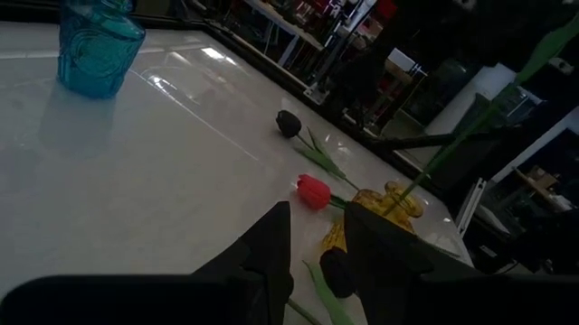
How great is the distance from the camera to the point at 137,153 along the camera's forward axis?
0.28 metres

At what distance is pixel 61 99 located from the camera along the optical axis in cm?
27.7

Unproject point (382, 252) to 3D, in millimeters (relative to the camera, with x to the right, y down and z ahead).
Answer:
(22, 21, 71)

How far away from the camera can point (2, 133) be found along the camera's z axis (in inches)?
8.59

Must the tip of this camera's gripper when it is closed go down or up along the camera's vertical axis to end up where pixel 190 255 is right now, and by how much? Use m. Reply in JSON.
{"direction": "down", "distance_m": 0.052}

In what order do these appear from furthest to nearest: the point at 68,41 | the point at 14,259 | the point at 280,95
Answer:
the point at 280,95
the point at 68,41
the point at 14,259

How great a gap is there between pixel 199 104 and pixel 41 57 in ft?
0.58

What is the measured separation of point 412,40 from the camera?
16.60 inches

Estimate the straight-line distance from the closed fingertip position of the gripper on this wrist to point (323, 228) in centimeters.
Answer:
25.7

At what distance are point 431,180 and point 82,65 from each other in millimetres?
789

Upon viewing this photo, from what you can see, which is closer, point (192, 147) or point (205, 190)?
point (205, 190)

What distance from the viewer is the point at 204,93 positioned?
0.45 meters

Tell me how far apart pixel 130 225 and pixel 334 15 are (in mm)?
3069

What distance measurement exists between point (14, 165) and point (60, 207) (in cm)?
4.5

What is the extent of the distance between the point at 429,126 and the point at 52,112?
4.42 meters

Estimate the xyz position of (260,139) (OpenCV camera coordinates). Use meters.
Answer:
(-0.047, -0.039, 0.442)

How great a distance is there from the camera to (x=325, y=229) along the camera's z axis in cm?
35.7

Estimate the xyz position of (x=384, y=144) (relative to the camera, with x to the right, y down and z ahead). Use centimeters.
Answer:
(23.4, -5.2, 73.3)

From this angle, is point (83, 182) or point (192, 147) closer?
point (83, 182)

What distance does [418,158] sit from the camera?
826 millimetres

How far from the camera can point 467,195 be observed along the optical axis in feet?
2.18

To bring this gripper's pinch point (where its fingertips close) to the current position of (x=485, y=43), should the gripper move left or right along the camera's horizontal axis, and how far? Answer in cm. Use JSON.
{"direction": "right", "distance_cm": 16.8}

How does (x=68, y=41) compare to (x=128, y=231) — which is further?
(x=68, y=41)

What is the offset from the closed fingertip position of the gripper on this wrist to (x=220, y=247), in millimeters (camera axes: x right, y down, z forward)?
(-71, 52, 142)

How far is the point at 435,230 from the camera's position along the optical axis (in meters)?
0.56

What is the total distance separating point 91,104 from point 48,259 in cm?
17.9

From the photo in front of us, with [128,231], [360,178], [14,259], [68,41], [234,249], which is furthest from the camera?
[360,178]
